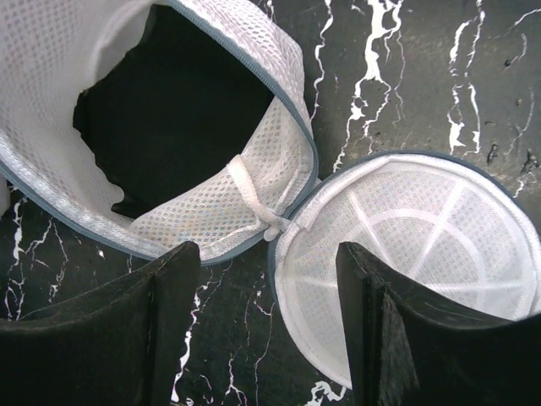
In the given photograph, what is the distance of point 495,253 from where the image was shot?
0.202 meters

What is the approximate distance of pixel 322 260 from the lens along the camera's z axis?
232 millimetres

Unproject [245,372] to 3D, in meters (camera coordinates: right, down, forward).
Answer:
(-0.018, 0.125, 0.270)

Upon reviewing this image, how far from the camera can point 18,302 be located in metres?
0.346

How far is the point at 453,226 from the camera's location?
21.0 centimetres

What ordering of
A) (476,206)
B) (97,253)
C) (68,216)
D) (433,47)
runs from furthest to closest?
(97,253) → (433,47) → (476,206) → (68,216)

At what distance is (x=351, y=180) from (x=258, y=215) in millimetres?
60

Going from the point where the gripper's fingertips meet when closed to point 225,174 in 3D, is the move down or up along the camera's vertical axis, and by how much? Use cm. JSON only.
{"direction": "up", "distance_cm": 3.5}

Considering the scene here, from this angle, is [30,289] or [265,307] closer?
[265,307]

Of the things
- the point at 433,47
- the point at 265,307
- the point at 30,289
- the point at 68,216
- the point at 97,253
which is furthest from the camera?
the point at 30,289

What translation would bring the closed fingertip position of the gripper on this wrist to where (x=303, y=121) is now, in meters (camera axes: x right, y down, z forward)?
(0.018, -0.058, 0.028)

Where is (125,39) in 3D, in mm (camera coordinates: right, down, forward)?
(-103, -117, 267)

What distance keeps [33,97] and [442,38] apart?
248mm

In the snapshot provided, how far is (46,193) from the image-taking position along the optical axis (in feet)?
0.584

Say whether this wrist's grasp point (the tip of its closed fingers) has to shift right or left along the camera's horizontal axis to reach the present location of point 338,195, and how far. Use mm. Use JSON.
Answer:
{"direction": "right", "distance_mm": 44}

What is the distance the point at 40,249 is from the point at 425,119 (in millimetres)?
341

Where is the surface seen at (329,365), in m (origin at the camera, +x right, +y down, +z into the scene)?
(0.039, 0.106, 0.236)

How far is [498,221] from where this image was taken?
20.5 centimetres

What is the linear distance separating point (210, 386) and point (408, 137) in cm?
23.2

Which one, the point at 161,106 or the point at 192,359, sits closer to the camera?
the point at 161,106

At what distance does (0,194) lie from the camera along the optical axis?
335mm

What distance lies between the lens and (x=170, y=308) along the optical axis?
10.5 centimetres

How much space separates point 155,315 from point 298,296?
0.508ft

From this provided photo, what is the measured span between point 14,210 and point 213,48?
254 millimetres

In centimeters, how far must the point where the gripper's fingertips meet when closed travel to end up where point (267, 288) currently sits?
12.5

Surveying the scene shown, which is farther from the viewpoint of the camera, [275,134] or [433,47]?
[433,47]

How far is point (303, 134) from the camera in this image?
0.621 feet
